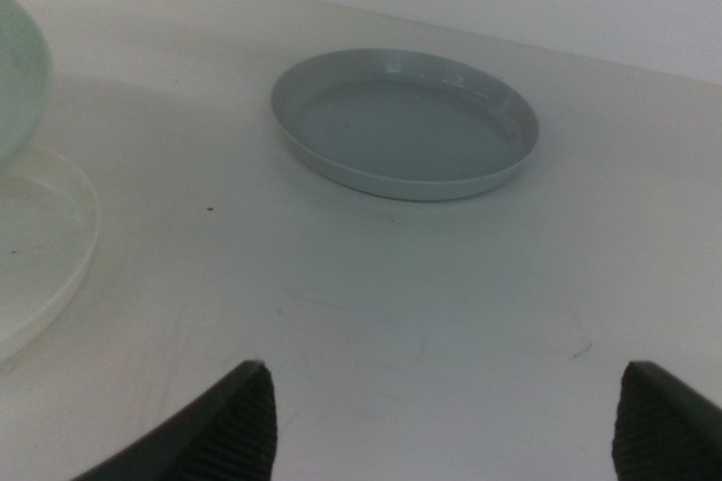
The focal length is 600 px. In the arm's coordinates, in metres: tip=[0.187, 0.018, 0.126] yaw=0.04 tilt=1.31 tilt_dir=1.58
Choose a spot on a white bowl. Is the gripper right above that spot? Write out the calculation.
White bowl: at (31, 247)
Where the gripper would land: below the image
Error right in the image: about -0.185 m
Error up in the image: about 0.160 m
Image right, in the arm's axes = (cos(yaw), sin(yaw)) = (cos(0.04), sin(0.04)) = (0.999, 0.040)
Image up, in the arm's axes = (-sin(yaw), cos(yaw)) = (-0.040, 0.999)
Move = error right * image right + error up * image up = -0.185 * (0.999, 0.040) + 0.160 * (-0.040, 0.999) = (-0.191, 0.152) m
New position = tip + move = (0.187, 0.018) + (-0.191, 0.152) = (-0.004, 0.170) m
Distance to move = sqrt((-0.191)^2 + 0.152^2) = 0.244 m
Lined up (within 0.02 m)? 0.244 >= 0.02, so no
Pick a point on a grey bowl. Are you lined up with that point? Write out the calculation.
Grey bowl: at (405, 120)
Where the gripper would land: below the image
Error right in the image: about -0.006 m
Error up in the image: about 0.331 m
Image right, in the arm's axes = (cos(yaw), sin(yaw)) = (cos(0.04), sin(0.04)) = (0.999, 0.040)
Image up, in the arm's axes = (-sin(yaw), cos(yaw)) = (-0.040, 0.999)
Move = error right * image right + error up * image up = -0.006 * (0.999, 0.040) + 0.331 * (-0.040, 0.999) = (-0.019, 0.330) m
New position = tip + move = (0.187, 0.018) + (-0.019, 0.330) = (0.168, 0.348) m
Distance to move = sqrt((-0.019)^2 + 0.330^2) = 0.331 m
Lined up (within 0.02 m)? 0.331 >= 0.02, so no
